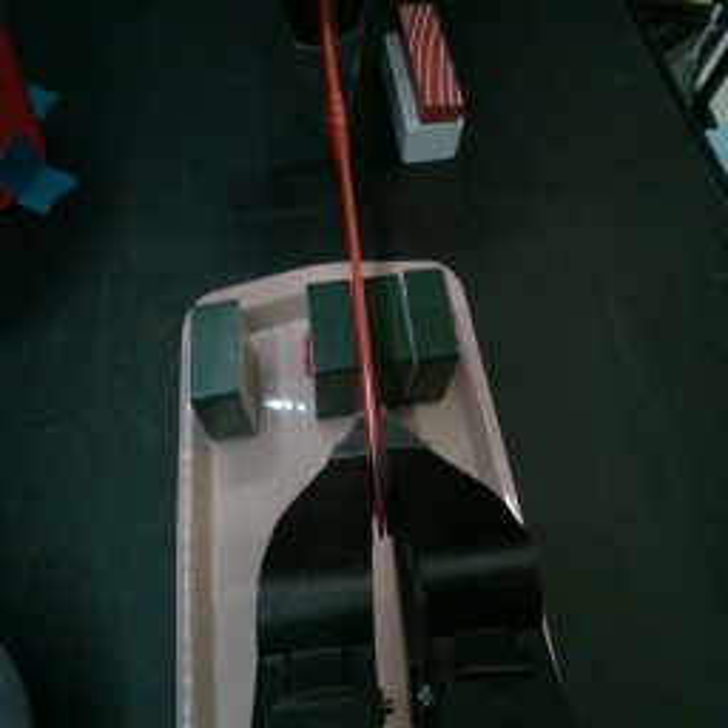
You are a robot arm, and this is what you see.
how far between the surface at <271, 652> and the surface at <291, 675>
Approximately 0.4 cm.
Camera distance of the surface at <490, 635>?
Approximately 7.3 cm.
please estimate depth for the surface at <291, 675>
Approximately 6.9 cm.
